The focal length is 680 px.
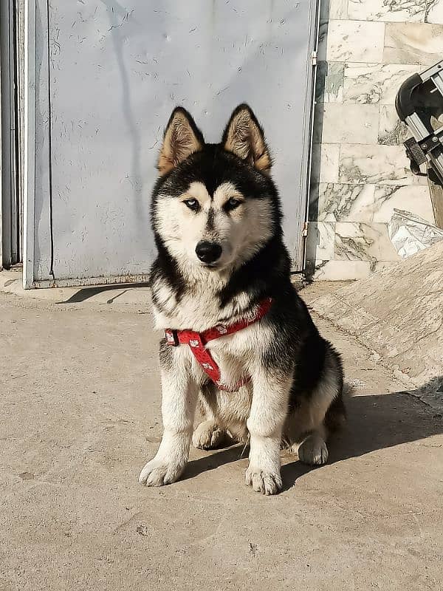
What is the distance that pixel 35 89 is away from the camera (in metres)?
5.89

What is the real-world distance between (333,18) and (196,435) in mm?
4770

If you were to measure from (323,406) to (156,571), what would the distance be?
125cm

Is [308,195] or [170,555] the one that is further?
[308,195]

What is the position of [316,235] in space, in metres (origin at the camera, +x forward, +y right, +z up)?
(6.92, 0.96, 0.61)

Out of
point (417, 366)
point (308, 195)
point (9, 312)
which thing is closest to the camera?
point (417, 366)

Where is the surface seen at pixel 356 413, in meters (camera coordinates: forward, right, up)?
(3.98, 0.79, -0.69)

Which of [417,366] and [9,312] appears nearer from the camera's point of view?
[417,366]

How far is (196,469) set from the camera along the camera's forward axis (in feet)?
10.5

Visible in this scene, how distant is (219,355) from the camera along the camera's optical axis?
2.96 m

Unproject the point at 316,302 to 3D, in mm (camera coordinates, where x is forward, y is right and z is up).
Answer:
(6191, 864, -64)

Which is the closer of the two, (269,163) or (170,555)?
(170,555)

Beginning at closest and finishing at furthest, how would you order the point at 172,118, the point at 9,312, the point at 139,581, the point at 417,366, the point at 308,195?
the point at 139,581 < the point at 172,118 < the point at 417,366 < the point at 9,312 < the point at 308,195

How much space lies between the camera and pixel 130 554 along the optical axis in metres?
2.50

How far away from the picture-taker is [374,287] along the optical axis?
231 inches

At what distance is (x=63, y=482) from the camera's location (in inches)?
119

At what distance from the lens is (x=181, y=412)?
3035 mm

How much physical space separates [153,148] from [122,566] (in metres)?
4.55

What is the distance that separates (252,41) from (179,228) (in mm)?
4015

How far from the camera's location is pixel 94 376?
4.41m

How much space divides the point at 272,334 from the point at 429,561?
107 centimetres

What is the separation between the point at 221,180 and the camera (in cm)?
288

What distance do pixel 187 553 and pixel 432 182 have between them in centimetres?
535
